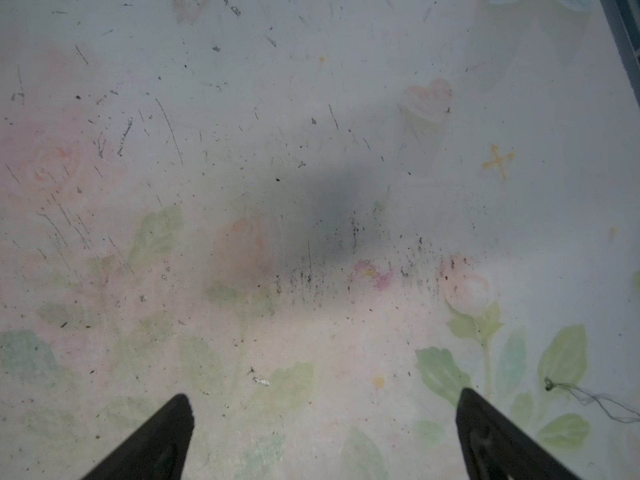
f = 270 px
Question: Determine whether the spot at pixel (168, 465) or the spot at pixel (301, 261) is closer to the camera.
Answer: Of the spot at pixel (168, 465) and the spot at pixel (301, 261), the one in front from the camera's view is the spot at pixel (168, 465).

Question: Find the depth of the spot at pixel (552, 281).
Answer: In camera coordinates, the spot at pixel (552, 281) has a depth of 19.6 centimeters.

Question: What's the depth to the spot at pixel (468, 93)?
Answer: The picture puts the spot at pixel (468, 93) at a depth of 21.1 centimeters.

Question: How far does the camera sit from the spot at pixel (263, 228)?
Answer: The depth of the spot at pixel (263, 228) is 19.7 centimeters.

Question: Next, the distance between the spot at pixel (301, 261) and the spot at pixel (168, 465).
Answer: The 3D distance between the spot at pixel (301, 261) and the spot at pixel (168, 465) comes to 12.8 centimeters.

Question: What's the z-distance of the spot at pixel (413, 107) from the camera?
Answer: The distance between the lens and the spot at pixel (413, 107) is 20.9 centimeters.

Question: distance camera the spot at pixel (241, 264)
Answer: Looking through the camera, the spot at pixel (241, 264) is about 19.4 centimeters away.

